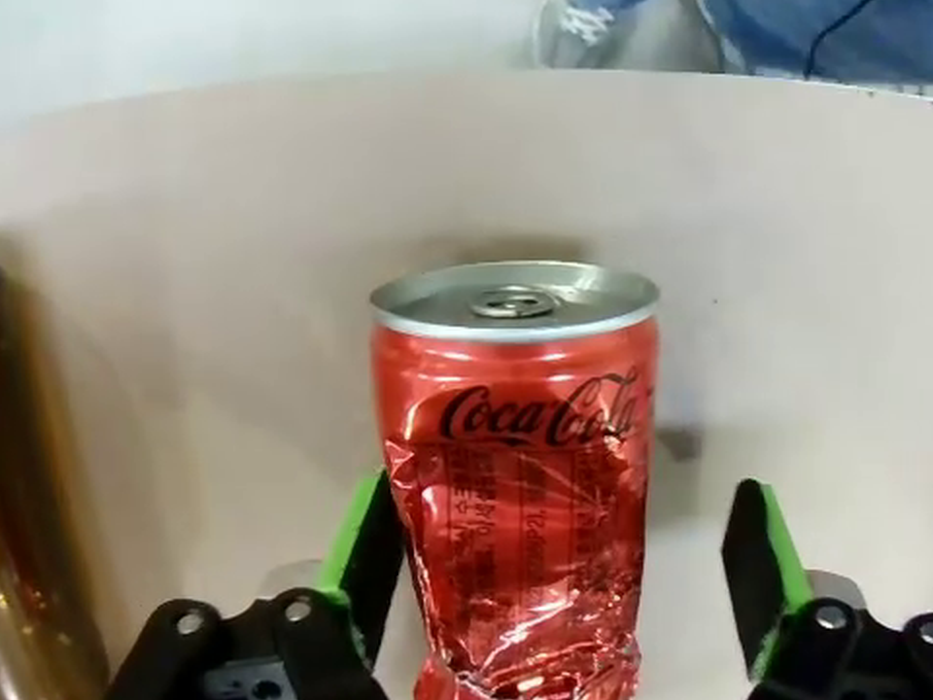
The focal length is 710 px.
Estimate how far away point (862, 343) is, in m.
0.159
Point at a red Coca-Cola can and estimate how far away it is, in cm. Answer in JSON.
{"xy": [512, 366], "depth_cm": 10.5}
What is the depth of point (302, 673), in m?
0.085
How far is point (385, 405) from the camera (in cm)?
11.5
